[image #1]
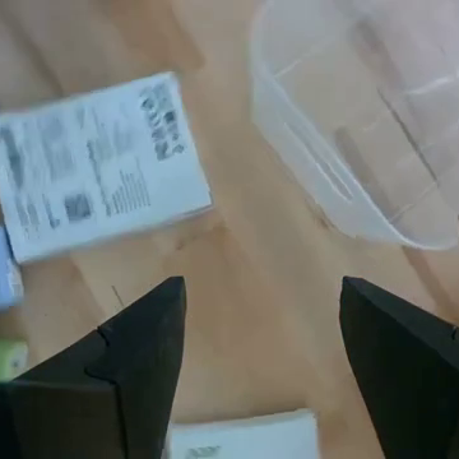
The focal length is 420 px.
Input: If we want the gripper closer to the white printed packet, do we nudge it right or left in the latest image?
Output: left
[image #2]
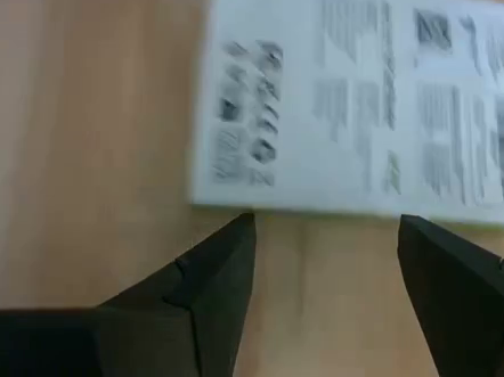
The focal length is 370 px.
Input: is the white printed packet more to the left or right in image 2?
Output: right
